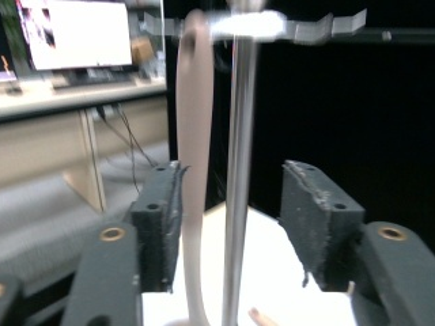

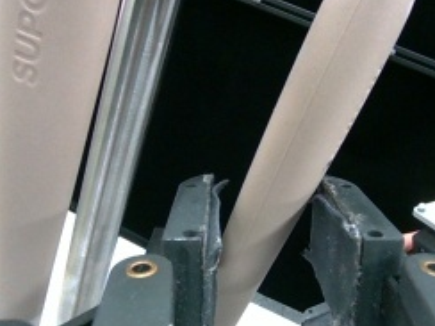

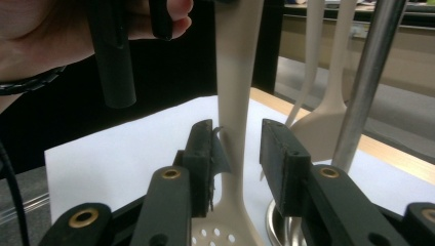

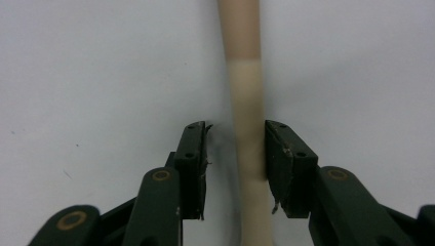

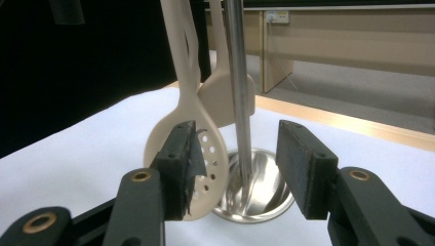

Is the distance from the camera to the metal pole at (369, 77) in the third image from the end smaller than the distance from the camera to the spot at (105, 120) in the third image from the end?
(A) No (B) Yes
B
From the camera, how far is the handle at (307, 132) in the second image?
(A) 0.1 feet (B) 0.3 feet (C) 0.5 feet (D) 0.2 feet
B
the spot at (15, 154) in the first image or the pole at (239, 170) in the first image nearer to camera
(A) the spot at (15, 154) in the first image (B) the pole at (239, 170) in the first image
B
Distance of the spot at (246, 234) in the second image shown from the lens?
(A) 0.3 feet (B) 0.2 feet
A
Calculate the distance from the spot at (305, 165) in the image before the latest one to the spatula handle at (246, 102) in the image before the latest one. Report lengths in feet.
0.1 feet
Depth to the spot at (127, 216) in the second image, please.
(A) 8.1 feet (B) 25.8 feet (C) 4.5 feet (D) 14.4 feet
C
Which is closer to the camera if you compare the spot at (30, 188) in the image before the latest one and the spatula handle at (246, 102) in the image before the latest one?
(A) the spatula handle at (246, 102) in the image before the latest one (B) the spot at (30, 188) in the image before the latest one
A
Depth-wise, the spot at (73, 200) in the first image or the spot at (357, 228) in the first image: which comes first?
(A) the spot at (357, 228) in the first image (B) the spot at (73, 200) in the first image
A
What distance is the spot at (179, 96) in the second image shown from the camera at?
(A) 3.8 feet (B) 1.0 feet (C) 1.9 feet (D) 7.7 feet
A
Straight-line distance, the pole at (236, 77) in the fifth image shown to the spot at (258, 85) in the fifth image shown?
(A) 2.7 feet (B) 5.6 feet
B
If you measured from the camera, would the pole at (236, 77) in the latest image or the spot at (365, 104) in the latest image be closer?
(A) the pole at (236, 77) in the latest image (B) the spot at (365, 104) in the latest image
A
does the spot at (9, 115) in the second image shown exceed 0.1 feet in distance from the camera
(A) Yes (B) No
A
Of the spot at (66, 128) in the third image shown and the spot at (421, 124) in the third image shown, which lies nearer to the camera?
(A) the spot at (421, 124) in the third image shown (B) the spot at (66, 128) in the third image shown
B
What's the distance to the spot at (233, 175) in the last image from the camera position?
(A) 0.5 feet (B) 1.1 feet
B
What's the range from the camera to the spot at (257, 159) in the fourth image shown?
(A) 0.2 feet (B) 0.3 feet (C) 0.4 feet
B
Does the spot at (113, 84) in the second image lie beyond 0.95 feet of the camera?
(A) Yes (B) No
B
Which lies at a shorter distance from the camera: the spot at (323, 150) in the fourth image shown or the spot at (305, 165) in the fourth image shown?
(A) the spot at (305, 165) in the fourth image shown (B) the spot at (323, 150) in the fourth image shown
A
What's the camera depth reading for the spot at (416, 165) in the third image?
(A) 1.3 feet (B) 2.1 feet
A
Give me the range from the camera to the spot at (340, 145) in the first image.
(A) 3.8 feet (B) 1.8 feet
A
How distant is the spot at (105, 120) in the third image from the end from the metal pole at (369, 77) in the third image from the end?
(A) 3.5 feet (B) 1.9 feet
A
